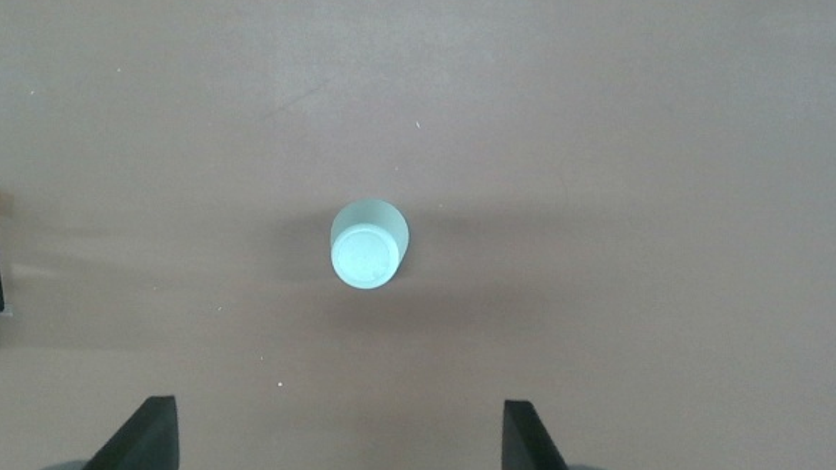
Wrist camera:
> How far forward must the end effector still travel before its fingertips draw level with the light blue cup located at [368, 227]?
29.2cm
